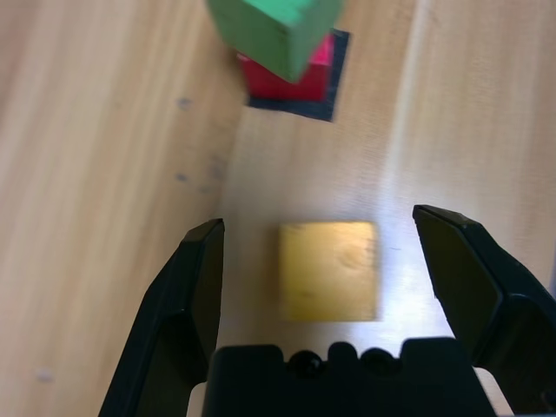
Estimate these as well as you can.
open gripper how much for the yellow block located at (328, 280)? 3.9 cm
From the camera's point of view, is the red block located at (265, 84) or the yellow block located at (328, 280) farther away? The more distant is the red block.
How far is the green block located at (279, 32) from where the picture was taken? Close to 12.0 cm.
